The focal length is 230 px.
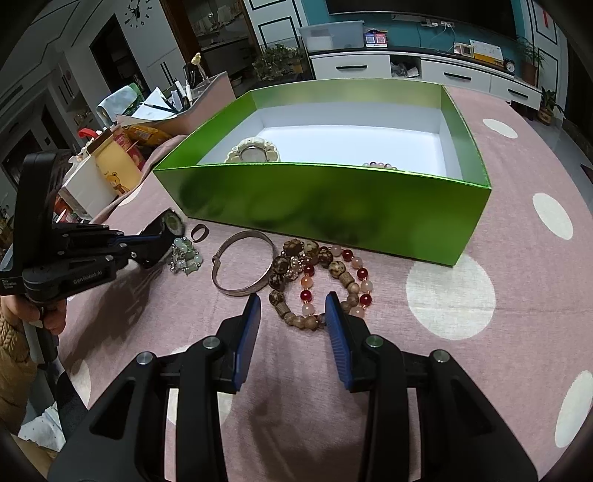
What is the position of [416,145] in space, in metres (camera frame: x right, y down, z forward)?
(0.145, -0.112, 0.224)

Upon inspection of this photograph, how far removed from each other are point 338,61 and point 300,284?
1.784 metres

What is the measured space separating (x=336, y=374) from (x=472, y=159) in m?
0.157

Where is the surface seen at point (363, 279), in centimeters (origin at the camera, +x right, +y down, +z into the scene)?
(4.7, 2.6, 15.0)

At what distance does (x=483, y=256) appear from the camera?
131 millimetres

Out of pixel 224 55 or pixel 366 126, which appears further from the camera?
pixel 224 55

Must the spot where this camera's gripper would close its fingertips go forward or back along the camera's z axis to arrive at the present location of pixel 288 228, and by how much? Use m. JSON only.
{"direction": "forward", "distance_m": 0.051}

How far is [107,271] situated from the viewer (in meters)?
0.133

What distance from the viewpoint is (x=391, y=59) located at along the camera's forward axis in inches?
46.28

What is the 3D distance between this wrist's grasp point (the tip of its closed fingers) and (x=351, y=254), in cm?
5.9

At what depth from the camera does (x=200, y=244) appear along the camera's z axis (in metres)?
0.214

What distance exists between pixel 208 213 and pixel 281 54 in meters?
1.906

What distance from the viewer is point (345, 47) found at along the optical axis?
46.89 inches

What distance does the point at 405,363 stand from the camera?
6.4 cm

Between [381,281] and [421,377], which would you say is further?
[381,281]

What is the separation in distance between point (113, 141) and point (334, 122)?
40.7cm

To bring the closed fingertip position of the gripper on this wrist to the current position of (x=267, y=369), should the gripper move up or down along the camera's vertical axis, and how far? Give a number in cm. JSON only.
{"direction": "down", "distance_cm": 4.5}

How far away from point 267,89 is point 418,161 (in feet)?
0.752

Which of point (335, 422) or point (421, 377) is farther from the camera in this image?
point (335, 422)

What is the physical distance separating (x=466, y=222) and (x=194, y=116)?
50.9cm

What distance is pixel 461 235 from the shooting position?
4.31 inches

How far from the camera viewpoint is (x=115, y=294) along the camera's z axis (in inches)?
8.00

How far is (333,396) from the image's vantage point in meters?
0.109

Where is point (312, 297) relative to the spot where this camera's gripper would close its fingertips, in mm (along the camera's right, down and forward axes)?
(12, 2, 23)

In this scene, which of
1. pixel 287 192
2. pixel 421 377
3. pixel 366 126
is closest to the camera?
pixel 421 377

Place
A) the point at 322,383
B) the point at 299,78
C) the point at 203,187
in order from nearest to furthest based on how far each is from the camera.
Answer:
the point at 322,383 → the point at 203,187 → the point at 299,78

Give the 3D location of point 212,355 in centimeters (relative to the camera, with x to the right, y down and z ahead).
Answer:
(-2.8, 3.9, 6.8)
